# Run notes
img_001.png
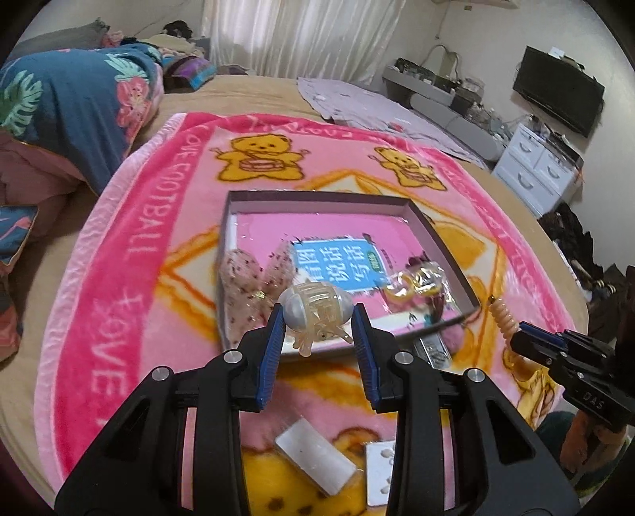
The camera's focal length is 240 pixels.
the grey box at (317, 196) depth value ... 35.6 cm.
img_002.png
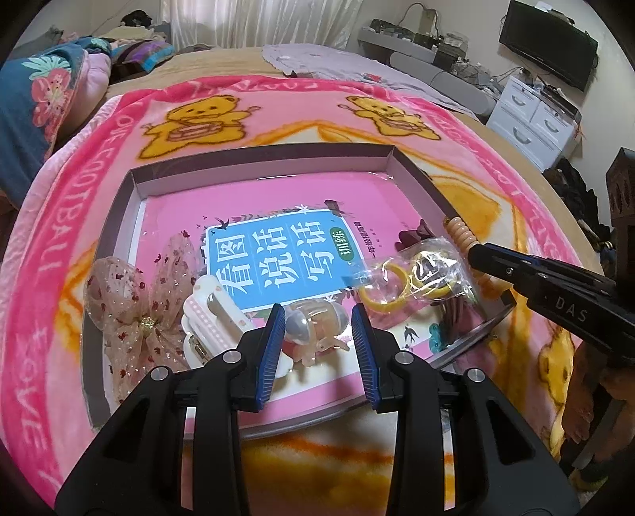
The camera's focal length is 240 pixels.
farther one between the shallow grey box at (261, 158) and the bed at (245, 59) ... The bed.
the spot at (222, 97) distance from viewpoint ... 38.1 cm.
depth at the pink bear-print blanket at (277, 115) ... 35.5 cm.
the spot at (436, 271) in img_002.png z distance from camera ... 15.9 cm.
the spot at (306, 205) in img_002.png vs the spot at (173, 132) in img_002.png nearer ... The spot at (306, 205) in img_002.png.
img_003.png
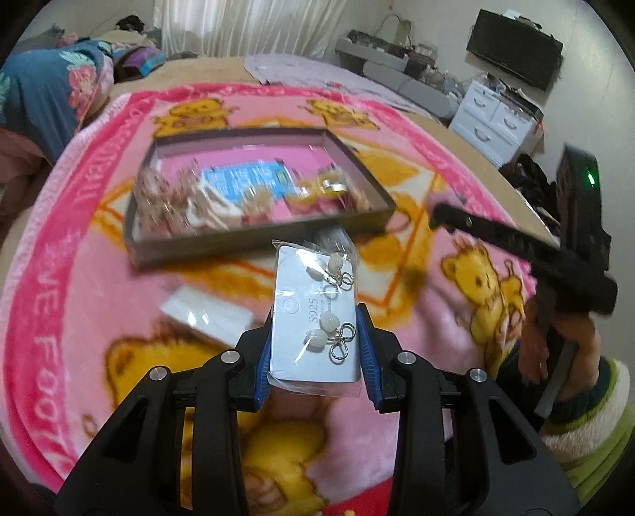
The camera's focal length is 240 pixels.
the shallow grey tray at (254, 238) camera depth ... 22.7 cm.
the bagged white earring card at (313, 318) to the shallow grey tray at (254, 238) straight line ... 14.3 cm.
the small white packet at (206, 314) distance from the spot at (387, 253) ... 20.7 cm.
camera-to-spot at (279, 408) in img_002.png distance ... 12.2 cm.
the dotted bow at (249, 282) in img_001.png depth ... 23.2 cm.
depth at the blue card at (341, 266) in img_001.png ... 30.4 cm.
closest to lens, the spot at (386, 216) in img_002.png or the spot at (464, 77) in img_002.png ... The spot at (386, 216) in img_002.png.
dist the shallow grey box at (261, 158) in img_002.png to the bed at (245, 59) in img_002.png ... 86.4 cm.
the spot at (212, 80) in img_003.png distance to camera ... 67.9 cm.
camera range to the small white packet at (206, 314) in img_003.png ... 17.1 cm.
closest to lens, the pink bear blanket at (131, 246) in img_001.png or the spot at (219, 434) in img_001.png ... The spot at (219, 434) in img_001.png.
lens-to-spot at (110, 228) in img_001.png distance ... 26.6 cm.
